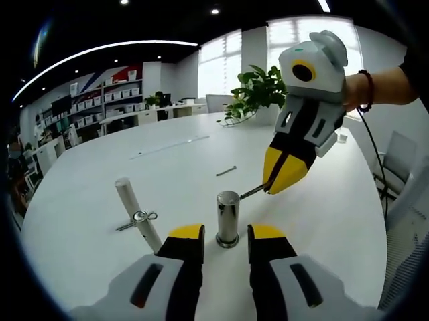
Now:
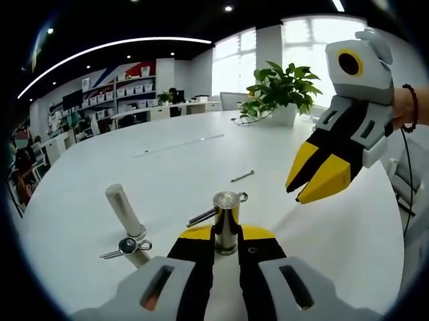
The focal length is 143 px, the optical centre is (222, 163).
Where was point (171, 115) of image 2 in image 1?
[159, 118]
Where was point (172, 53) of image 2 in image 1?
[159, 57]
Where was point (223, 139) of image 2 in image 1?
[210, 140]
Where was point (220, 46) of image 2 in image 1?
[206, 48]
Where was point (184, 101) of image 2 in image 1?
[170, 104]
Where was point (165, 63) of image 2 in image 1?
[152, 66]
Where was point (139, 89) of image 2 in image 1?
[126, 93]
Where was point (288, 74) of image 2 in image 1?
[271, 76]
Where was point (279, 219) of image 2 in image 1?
[258, 204]
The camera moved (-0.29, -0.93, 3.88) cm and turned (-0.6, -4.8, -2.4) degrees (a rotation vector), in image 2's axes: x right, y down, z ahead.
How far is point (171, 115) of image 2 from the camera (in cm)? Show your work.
In image 1: (159, 118)
Lens distortion: too large to triangulate
Depth ≈ 338.7 cm
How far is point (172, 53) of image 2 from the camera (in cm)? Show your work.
In image 1: (159, 57)
Lens distortion: too large to triangulate
Depth ≈ 405.5 cm
